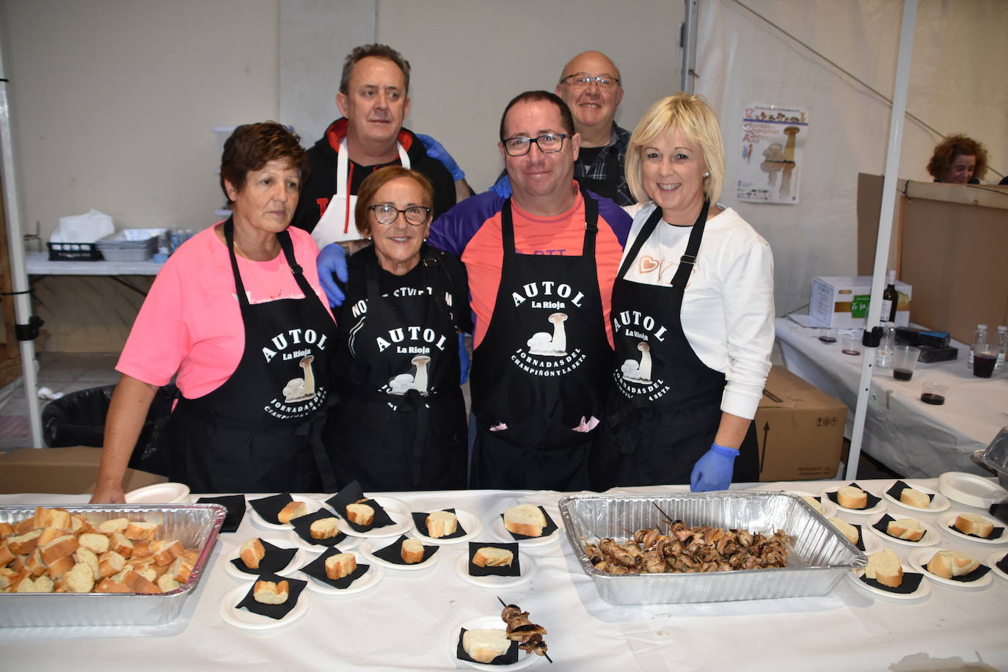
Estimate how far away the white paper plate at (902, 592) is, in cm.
147.3
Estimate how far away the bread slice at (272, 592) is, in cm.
137.7
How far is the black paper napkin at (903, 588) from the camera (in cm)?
148.5
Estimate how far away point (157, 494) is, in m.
1.79
